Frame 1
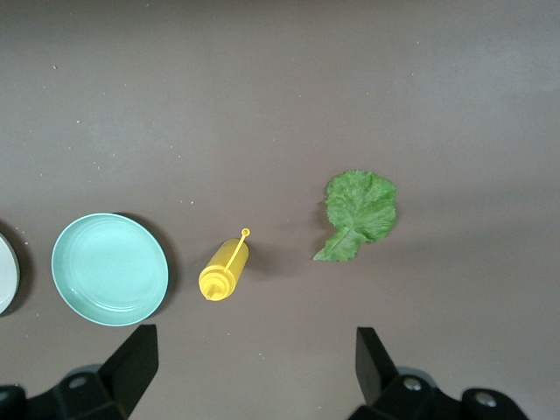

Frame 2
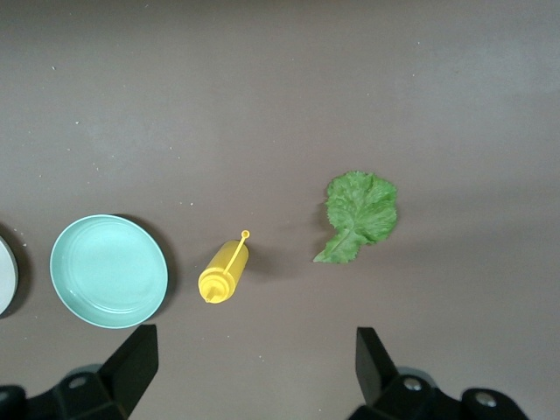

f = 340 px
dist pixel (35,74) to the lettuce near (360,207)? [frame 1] 56.0 cm
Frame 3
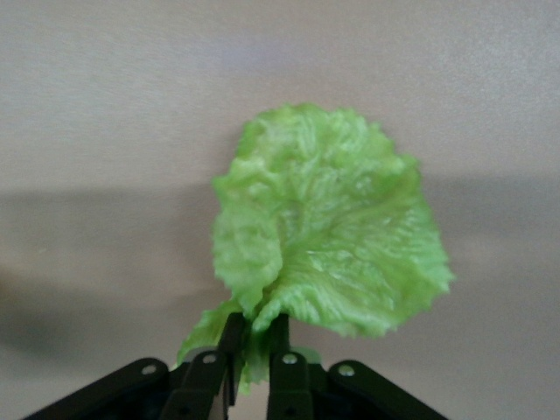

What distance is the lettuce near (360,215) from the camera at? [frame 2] 54.0 cm
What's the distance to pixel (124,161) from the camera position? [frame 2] 54.8 cm
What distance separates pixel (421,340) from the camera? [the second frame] 58.3 cm
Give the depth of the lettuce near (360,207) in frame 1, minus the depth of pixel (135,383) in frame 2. 41.7 cm
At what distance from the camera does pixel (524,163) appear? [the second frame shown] 52.5 cm
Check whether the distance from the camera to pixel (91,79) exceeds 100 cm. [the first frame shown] No
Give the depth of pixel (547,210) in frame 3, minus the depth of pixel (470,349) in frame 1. -41.9 cm
